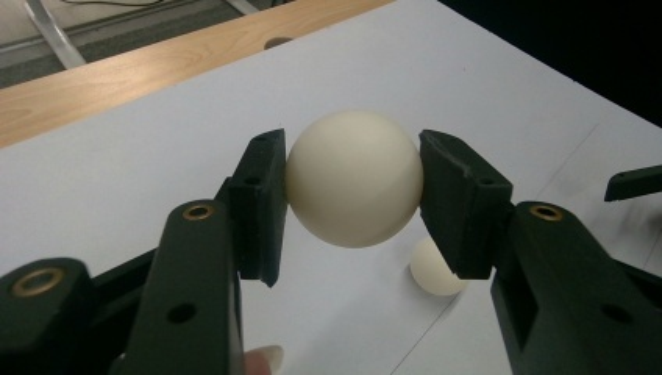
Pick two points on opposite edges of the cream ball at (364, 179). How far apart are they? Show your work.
Real size ≈ 4.3 cm
Endpoints: (286, 179), (422, 179)
Size in the image = 422 − 286 = 136 px
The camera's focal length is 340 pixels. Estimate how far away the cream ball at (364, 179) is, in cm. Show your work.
Distance = focal length × real size ÷ size in the image = 340 × 4.3 ÷ 136 = 10.8 cm
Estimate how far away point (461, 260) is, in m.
0.088
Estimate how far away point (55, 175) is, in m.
0.246
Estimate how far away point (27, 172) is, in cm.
24.4
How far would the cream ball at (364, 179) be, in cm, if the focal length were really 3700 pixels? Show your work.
Distance = focal length × real size ÷ size in the image = 3700 × 4.3 ÷ 136 = 117.0 cm
